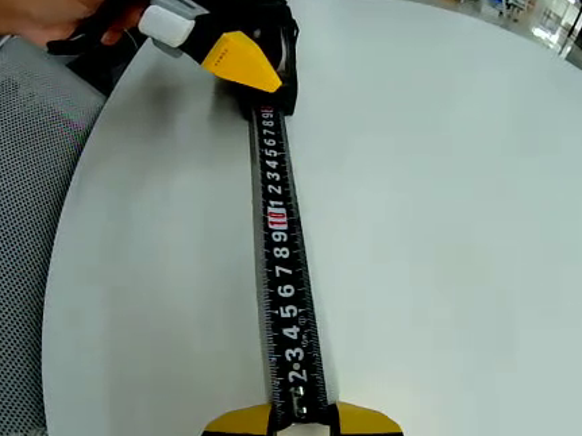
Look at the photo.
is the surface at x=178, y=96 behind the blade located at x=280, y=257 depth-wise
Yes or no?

Yes.

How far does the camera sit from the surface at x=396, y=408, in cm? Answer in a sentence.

From where the picture was taken, the surface at x=396, y=408 is about 10.8 cm away.

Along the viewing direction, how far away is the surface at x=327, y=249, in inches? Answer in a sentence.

Seen from the camera, the surface at x=327, y=249 lies at a depth of 5.9 in.

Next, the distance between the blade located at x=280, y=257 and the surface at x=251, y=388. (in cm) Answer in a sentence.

The surface at x=251, y=388 lies at a distance from the blade located at x=280, y=257 of about 6.5 cm.

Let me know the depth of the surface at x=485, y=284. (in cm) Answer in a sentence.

The range from the camera to the surface at x=485, y=284 is 13.5 cm.

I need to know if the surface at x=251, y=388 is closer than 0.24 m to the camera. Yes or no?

Yes.

